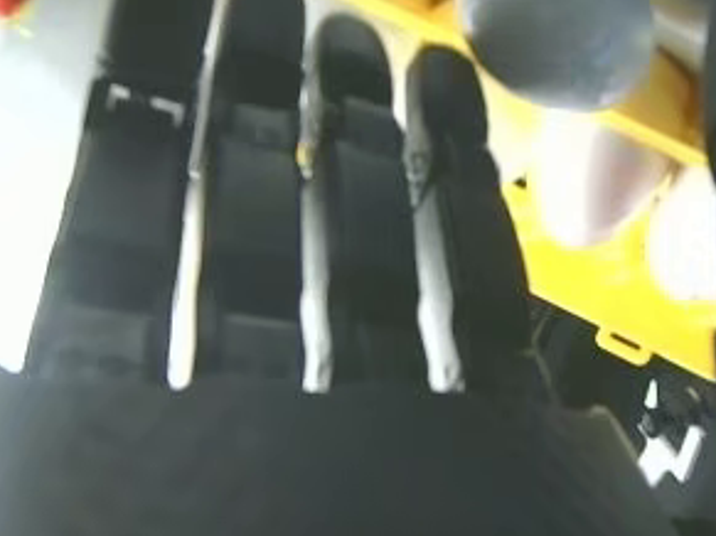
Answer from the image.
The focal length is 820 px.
sensor-to-spot at pixel (x=633, y=148) distance (cm): 24
farther item, the spot at pixel (x=655, y=333) vs the spot at pixel (x=404, y=13): spot at pixel (x=655, y=333)
the spot at pixel (x=700, y=220) range from camera (cm): 24
the spot at pixel (x=404, y=13) → the spot at pixel (x=655, y=333) length (cm): 21
spatial distance the spot at pixel (x=633, y=148) to the spot at pixel (x=700, y=220) (cm): 3
